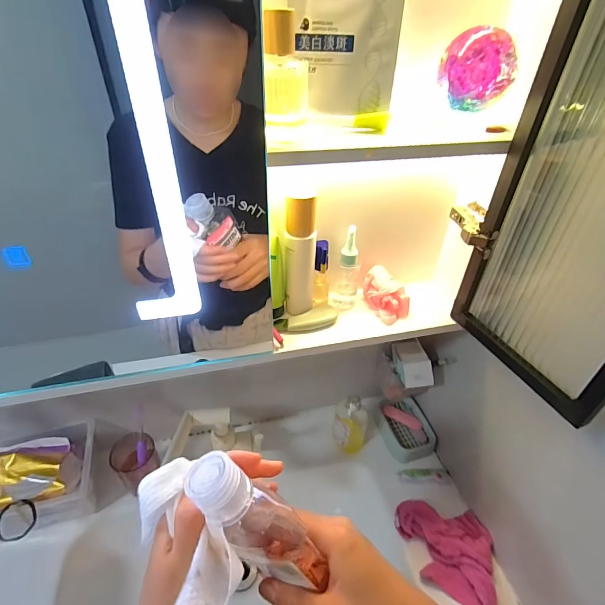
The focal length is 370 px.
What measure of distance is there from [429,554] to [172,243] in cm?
61.5

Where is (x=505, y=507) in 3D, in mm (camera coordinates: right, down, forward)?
(327, 330, 595)

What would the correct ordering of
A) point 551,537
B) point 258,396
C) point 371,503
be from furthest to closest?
point 258,396
point 371,503
point 551,537

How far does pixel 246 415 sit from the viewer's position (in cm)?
77.7

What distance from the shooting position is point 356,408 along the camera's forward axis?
677 mm

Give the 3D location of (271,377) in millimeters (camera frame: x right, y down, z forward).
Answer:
(-68, 162, 800)

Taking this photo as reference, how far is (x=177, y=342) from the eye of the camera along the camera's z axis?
36.75 inches

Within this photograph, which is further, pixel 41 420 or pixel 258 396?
pixel 258 396

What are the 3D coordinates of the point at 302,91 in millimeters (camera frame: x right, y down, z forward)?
(0, -197, 344)

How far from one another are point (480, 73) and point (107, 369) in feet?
2.978

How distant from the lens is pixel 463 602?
0.549m

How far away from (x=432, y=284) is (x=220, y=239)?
35.1 centimetres

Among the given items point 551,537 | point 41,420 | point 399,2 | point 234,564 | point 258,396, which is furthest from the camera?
point 258,396

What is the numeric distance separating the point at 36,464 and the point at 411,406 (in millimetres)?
686

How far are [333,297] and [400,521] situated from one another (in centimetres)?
40.5

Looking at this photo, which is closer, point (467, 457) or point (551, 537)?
point (551, 537)

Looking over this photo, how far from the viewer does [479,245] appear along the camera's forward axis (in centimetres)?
45.4

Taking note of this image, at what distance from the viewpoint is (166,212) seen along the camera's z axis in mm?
329

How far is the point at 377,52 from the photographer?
1.206 feet

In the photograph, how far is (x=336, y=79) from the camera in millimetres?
379

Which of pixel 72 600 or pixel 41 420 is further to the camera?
pixel 41 420

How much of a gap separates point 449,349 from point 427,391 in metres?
0.136

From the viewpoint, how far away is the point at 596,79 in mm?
400
